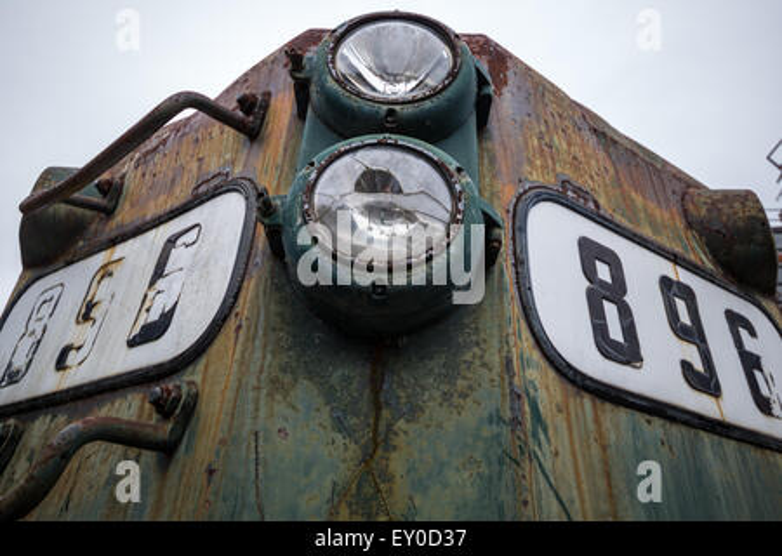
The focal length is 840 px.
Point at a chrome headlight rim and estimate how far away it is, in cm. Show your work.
Pixel: (402, 145)
Edge pixels: (304, 186), (464, 195)
Apparent size = √((464 − 304)² + (195 − 186)²) = 160 px
Actual size ≈ 22.2 cm
Depth = focal length × actual size / apparent size = 840 × 22.2 / 160 = 116.5 cm
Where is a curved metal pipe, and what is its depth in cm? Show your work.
Pixel: (146, 132)
Edge pixels: (19, 205), (266, 92)
Apparent size = √((266 − 19)² + (205 − 92)²) = 272 px
Actual size ≈ 44.6 cm
Depth = focal length × actual size / apparent size = 840 × 44.6 / 272 = 137.7 cm
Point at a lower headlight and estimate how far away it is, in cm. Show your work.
Pixel: (383, 233)
Edge pixels: (284, 251), (494, 221)
Apparent size = √((494 − 284)² + (251 − 221)²) = 212 px
Actual size ≈ 28.3 cm
Depth = focal length × actual size / apparent size = 840 × 28.3 / 212 = 112.1 cm
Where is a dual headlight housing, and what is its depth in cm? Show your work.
Pixel: (388, 176)
Edge pixels: (374, 332), (398, 13)
Apparent size = √((398 − 374)² + (332 − 13)²) = 320 px
Actual size ≈ 44.2 cm
Depth = focal length × actual size / apparent size = 840 × 44.2 / 320 = 116.0 cm
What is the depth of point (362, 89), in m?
1.31
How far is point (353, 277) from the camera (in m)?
1.08
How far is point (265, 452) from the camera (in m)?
1.08
